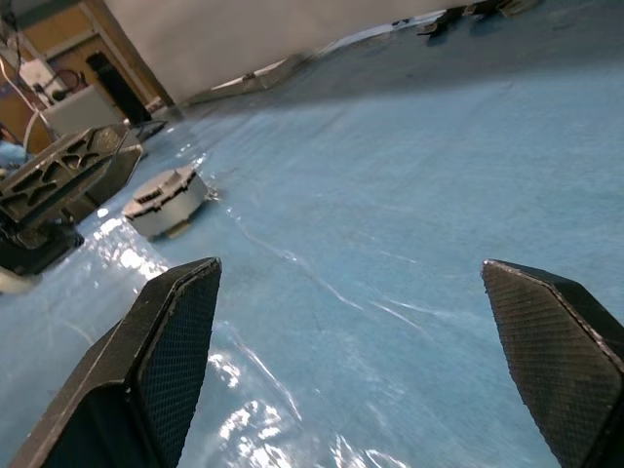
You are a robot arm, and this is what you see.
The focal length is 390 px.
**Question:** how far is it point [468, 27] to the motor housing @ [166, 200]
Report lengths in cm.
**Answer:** 41.1cm

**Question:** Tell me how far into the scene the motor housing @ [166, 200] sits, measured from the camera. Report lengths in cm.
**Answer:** 38.1cm

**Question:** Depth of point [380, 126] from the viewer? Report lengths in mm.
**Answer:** 365mm

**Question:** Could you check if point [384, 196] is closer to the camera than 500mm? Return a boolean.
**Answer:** True

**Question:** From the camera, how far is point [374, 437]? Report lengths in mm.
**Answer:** 150mm

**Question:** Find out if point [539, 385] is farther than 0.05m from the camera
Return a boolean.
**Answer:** True

